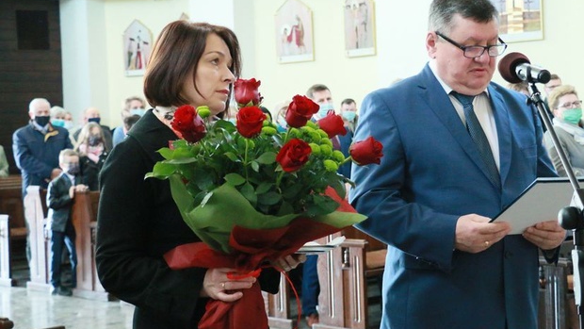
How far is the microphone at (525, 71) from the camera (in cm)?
260.4
